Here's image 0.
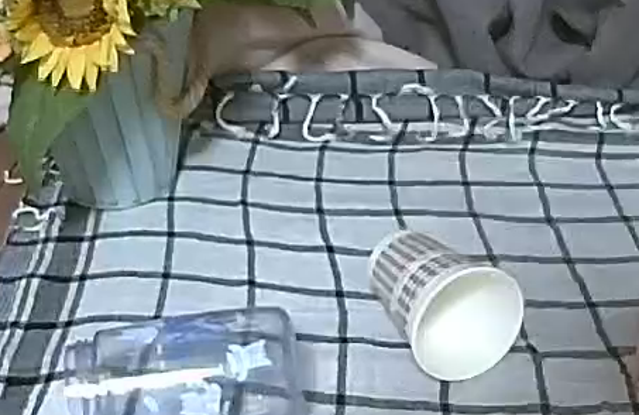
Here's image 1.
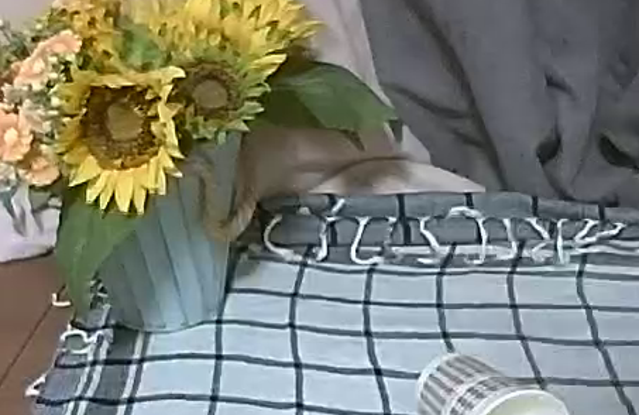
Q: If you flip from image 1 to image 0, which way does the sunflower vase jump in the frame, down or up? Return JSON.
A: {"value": "up"}
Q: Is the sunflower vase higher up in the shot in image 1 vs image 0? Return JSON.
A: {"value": "no"}
